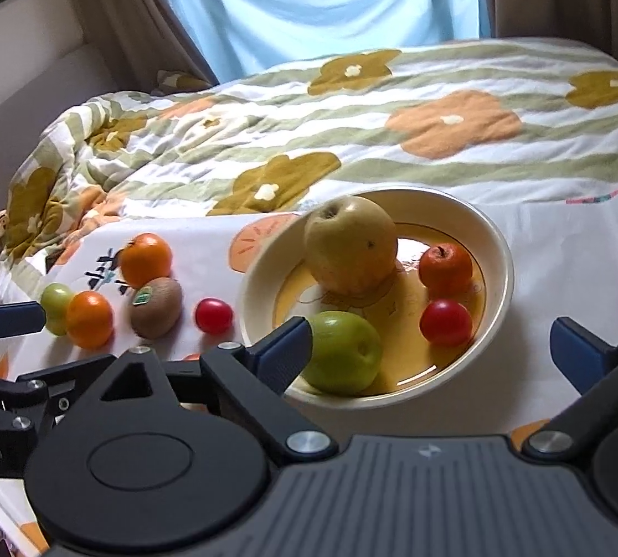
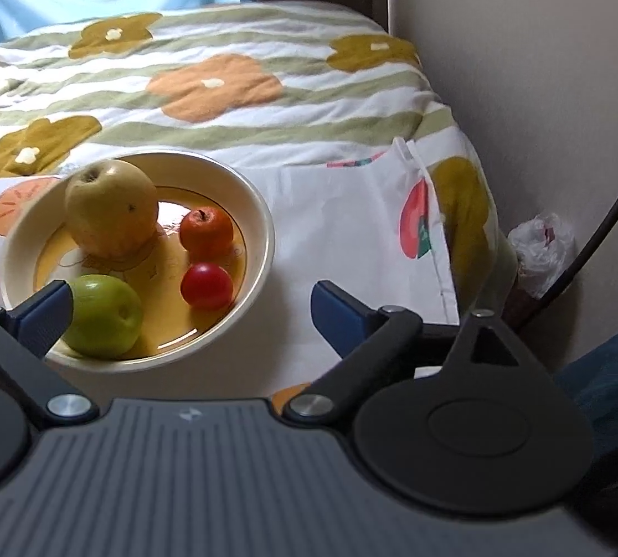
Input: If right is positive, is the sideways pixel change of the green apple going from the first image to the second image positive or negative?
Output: Negative.
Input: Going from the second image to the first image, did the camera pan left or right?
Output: Left.
